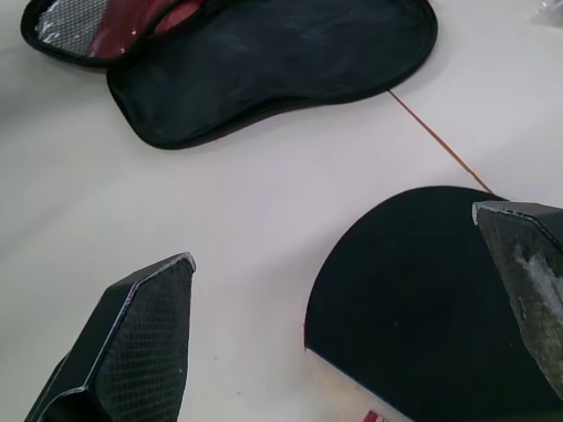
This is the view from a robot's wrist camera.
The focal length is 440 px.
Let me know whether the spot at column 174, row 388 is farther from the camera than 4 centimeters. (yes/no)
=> yes
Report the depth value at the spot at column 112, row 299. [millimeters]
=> 74 millimeters or so.
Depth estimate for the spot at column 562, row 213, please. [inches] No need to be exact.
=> Its depth is about 3 inches.
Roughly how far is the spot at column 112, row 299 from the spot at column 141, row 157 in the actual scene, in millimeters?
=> The distance is about 231 millimeters.
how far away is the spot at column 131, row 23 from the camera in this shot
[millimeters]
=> About 367 millimeters.
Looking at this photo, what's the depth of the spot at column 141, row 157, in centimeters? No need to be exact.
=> About 29 centimeters.
